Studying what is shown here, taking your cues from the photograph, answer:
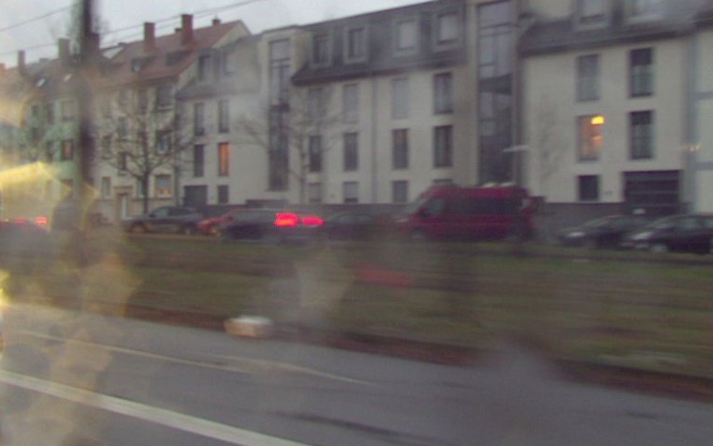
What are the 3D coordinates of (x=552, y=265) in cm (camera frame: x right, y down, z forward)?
(437, 90, 2054)

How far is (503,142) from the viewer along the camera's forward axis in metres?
47.0

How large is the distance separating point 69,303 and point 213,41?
191 feet

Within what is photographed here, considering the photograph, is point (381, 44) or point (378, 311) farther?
point (381, 44)

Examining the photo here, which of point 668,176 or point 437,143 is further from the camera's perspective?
point 437,143

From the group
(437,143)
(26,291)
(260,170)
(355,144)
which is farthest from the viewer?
(260,170)

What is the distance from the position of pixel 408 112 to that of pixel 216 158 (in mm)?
16676

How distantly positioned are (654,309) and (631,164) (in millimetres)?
32970

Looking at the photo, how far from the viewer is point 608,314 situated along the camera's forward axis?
10.2 metres

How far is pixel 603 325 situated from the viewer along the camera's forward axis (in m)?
9.50

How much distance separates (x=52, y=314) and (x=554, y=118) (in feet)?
118

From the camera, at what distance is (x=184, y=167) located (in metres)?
64.5

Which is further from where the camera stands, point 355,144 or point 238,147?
point 238,147

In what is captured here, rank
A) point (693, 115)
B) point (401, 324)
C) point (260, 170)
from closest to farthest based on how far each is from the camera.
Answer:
point (401, 324) < point (693, 115) < point (260, 170)

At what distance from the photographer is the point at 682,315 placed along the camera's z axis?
35.8 feet

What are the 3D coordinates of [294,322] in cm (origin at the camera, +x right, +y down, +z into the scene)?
(-66, 103, 981)

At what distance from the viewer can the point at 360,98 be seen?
2100 inches

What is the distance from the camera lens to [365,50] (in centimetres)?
5380

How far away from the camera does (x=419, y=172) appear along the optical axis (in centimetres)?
5046

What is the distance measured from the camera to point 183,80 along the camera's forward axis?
65195mm

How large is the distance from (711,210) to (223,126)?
33.8 meters

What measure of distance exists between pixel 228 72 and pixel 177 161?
741 cm

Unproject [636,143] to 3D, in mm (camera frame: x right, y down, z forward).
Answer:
(12971, -3570, 42453)
